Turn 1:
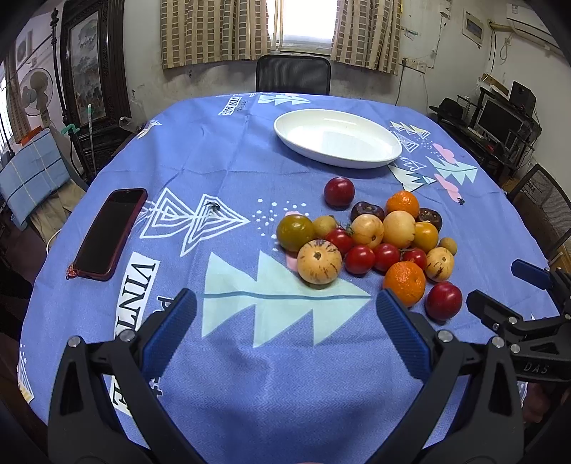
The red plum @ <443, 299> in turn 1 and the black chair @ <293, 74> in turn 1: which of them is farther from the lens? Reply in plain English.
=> The black chair lies farther out.
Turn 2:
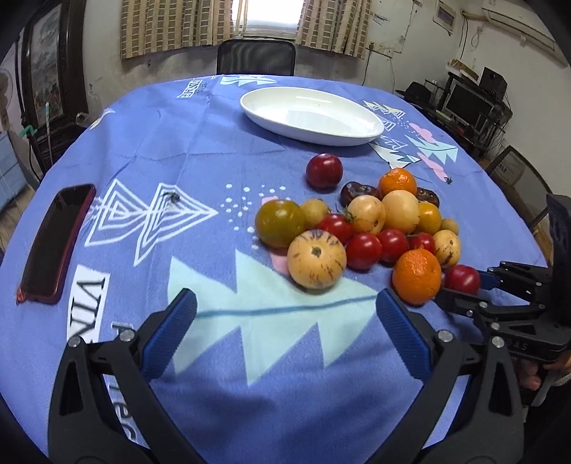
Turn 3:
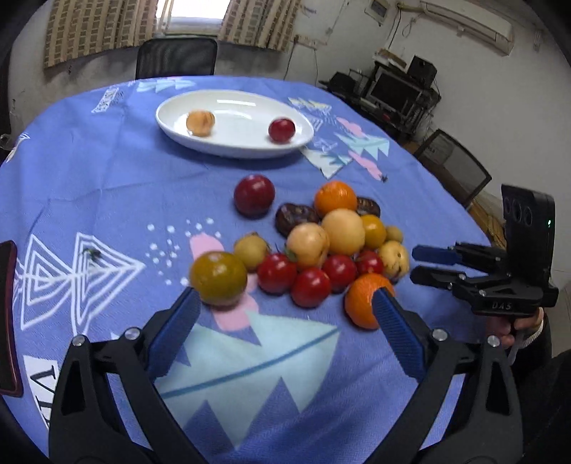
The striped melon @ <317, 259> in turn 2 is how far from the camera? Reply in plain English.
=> It's about 14.3 centimeters away.
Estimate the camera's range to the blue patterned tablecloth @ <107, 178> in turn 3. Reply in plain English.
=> Estimated at 18.4 centimeters.
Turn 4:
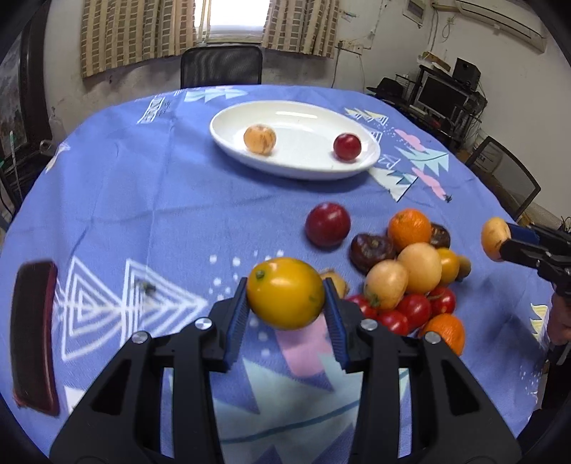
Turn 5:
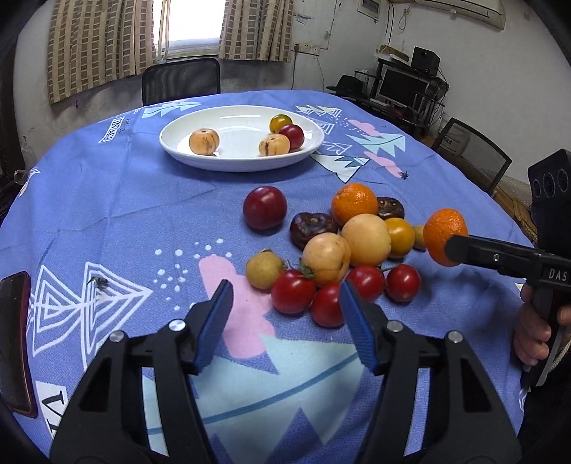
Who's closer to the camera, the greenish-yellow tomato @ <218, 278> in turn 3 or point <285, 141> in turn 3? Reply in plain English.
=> It's the greenish-yellow tomato @ <218, 278> in turn 3.
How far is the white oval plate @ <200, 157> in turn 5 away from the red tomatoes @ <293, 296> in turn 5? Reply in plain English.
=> Straight line: 17.7 centimeters.
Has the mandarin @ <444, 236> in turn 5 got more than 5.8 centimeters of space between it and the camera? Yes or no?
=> Yes.
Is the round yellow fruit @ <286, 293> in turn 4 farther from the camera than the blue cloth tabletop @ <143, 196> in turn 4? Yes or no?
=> No.
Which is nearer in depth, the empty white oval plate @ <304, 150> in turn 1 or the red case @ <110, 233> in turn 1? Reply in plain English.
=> Pretty sure it's the red case.
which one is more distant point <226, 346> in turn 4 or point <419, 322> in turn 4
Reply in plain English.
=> I'd go with point <419, 322> in turn 4.
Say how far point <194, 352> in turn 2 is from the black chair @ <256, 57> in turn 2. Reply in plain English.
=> Looks like 128.8 centimeters.
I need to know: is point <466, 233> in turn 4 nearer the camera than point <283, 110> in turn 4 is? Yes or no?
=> Yes.
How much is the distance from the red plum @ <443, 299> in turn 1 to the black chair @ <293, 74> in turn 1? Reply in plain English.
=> Close to 128.6 centimeters.
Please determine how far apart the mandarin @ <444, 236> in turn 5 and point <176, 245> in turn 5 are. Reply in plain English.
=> It comes to 21.7 centimeters.
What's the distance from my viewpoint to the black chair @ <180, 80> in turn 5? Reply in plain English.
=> About 85.4 centimeters from the camera.
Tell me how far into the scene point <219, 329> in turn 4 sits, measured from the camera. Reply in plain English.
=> Roughly 7.3 centimeters.
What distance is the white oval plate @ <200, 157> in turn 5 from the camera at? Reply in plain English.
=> The depth is 21.9 centimeters.
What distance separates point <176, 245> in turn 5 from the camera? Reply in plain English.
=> Somewhere near 17.6 centimeters.
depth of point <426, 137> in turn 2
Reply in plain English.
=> That's 43.2 centimeters.
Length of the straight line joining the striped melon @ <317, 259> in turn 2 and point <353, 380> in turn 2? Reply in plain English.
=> Estimated: 8.8 centimeters.
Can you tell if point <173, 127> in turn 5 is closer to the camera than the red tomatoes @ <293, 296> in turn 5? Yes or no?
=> No.
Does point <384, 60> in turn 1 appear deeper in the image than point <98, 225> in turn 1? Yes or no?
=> Yes.
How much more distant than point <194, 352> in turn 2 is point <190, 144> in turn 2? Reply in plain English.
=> Roughly 15.5 centimeters.
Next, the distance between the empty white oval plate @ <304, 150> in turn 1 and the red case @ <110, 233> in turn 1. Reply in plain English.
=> That's roughly 31.3 centimeters.
